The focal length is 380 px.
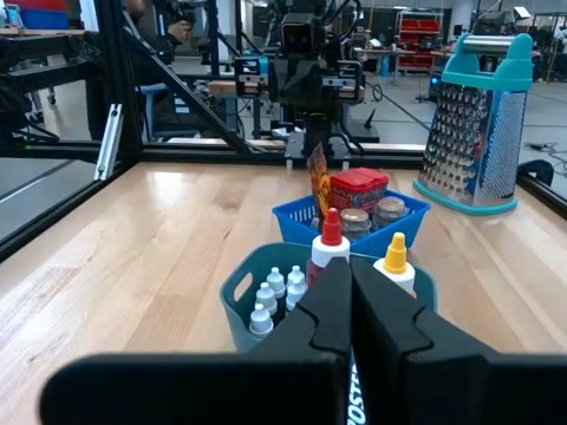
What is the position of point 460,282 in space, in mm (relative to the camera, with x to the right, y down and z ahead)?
(188, 75, 393)

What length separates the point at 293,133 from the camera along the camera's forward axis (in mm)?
828

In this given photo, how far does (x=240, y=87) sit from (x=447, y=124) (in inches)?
12.45

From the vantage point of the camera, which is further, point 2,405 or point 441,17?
point 441,17

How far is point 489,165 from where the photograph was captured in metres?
0.526

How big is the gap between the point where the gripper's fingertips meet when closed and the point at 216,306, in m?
0.280

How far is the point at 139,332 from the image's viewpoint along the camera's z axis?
1.102 feet

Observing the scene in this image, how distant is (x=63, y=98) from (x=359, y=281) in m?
5.427

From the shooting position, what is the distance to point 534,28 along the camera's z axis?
4429mm

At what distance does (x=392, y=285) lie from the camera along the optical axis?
8.4cm

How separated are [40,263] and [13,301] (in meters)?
0.067

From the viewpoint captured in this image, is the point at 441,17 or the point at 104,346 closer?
the point at 104,346

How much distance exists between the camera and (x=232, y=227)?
1.684 ft

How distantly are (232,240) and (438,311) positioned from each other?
0.255 meters

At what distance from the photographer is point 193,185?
64.7 centimetres

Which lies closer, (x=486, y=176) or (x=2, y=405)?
(x=2, y=405)

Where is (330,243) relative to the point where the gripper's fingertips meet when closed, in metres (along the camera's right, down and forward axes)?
(0.013, 0.004, 0.160)

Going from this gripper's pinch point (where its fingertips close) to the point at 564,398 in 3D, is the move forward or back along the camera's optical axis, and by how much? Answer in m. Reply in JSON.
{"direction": "back", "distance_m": 0.076}

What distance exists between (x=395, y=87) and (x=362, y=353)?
17.019 feet

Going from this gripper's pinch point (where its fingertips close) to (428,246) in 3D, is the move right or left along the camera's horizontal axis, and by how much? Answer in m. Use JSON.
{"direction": "right", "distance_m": 0.161}

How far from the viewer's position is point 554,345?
309 mm

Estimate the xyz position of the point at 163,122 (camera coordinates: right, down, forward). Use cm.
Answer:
(-65.7, -50.1, 217.8)

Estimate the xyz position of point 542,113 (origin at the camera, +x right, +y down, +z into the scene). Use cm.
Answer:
(353.7, -134.6, 490.3)

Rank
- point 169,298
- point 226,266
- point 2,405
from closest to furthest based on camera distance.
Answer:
point 2,405
point 169,298
point 226,266

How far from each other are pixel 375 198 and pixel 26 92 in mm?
647

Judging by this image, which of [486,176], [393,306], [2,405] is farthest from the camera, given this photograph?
[486,176]

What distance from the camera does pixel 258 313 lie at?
290 mm
